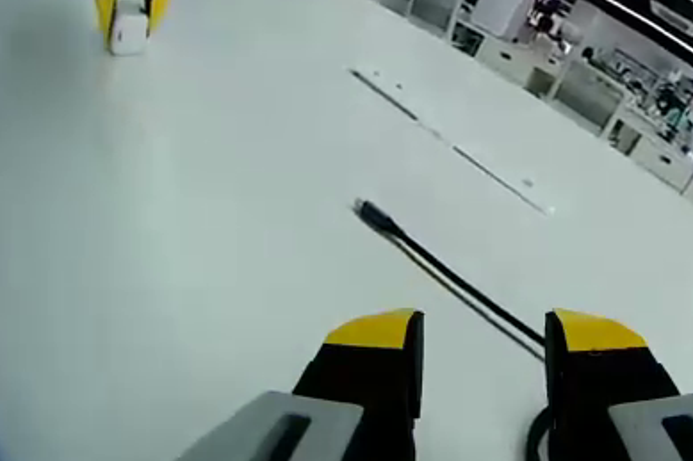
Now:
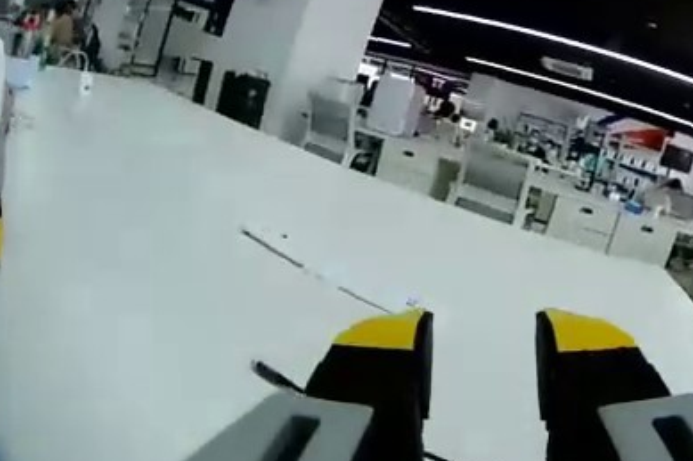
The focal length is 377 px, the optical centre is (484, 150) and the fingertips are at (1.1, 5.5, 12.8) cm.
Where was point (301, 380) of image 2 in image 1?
[413, 232]
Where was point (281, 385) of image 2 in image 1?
[386, 232]
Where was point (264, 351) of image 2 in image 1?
[372, 192]
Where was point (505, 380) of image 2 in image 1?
[601, 279]
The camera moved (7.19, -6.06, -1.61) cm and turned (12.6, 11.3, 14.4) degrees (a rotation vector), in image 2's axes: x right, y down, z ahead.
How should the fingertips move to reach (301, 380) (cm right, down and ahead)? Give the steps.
Match in image 1: (413, 232)
Lens distortion: too large to triangulate
Depth ≈ 22.9 cm
Right of the camera ≈ -14.3 cm
Down from the camera ≈ 18.0 cm
Offset = (right, down, depth) - fingertips = (-14.3, 18.0, 22.9) - (1.1, 5.5, 12.8) = (-15.4, 12.5, 10.1) cm
Between the fingers? no
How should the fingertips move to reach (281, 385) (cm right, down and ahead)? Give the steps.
Match in image 1: (386, 232)
Lens distortion: too large to triangulate
Depth ≈ 21.1 cm
Right of the camera ≈ -15.2 cm
Down from the camera ≈ 17.6 cm
Offset = (right, down, depth) - fingertips = (-15.2, 17.6, 21.1) - (1.1, 5.5, 12.8) = (-16.3, 12.1, 8.3) cm
Between the fingers? no
